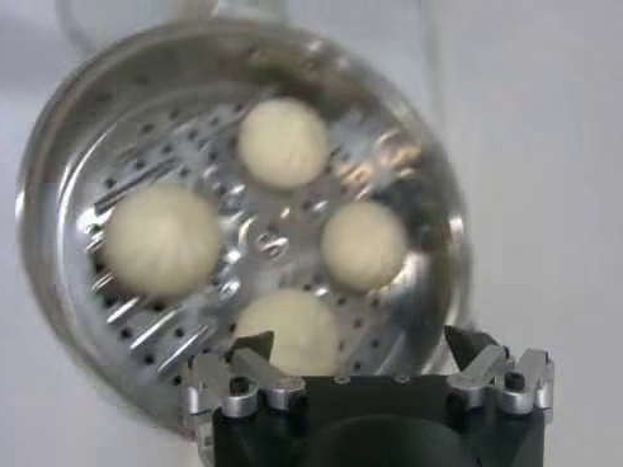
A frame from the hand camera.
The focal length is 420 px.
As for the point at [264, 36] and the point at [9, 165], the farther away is the point at [9, 165].
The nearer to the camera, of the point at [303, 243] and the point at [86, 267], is the point at [86, 267].
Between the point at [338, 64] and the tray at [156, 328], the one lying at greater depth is the point at [338, 64].
